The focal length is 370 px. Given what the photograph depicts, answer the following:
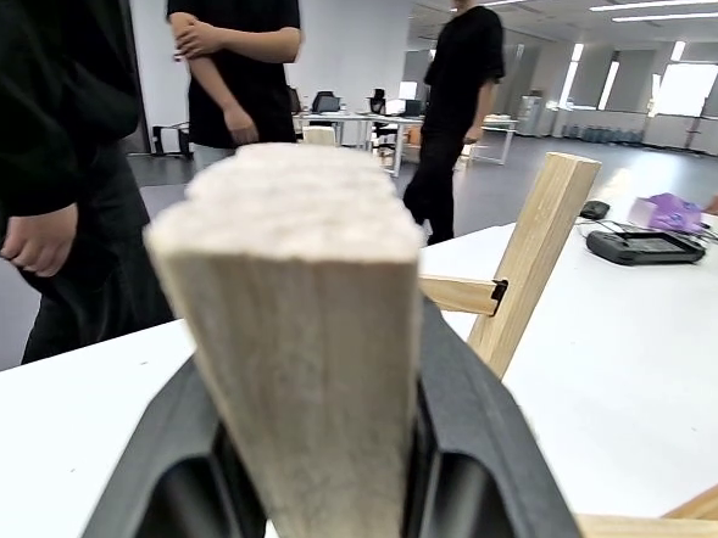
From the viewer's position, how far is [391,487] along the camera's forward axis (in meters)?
0.059

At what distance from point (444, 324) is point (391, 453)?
0.026 meters

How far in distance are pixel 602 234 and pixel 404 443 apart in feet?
2.904

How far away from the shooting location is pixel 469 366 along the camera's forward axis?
0.062m

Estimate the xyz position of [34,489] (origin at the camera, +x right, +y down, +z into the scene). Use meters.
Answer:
(-0.229, 0.157, 0.250)

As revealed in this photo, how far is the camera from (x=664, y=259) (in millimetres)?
731

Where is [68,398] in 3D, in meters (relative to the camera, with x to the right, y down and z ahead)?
(-0.264, 0.119, 0.330)

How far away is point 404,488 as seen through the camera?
60mm

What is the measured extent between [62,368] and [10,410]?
0.194 ft

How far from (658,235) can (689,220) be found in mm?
240

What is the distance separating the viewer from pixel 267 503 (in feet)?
0.204

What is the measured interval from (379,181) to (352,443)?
0.138 feet

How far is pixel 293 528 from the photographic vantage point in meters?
0.066

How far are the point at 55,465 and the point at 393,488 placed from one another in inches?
13.10

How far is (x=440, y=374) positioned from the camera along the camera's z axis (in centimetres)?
6.0

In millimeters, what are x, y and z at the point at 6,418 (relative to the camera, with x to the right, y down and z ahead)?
(-301, 128, 304)

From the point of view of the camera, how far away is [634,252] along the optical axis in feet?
2.327

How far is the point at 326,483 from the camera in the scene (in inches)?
2.33
